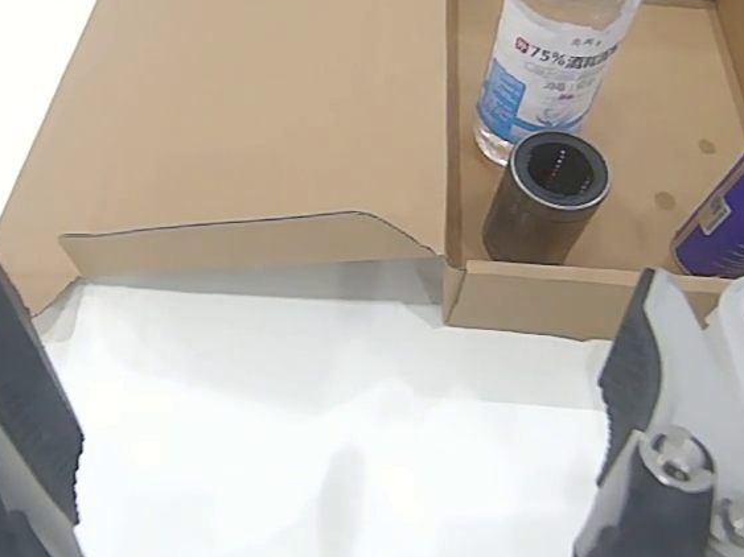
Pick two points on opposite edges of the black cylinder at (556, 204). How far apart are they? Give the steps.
Actual size ≈ 4.5 cm
Edges: (500, 183), (588, 217)
Size in pixels = sqrt((588 - 500)^2 + (217 - 183)^2) = 94 px
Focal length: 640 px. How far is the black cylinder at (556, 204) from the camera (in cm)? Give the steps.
Distance = focal length * actual size / size in pixels = 640 * 4.5 / 94 = 30.6 cm
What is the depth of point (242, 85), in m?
0.400
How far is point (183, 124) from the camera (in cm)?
39.6
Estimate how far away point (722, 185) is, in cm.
31.9
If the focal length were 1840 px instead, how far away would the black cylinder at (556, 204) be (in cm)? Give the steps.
Distance = focal length * actual size / size in pixels = 1840 * 4.5 / 94 = 88.1 cm
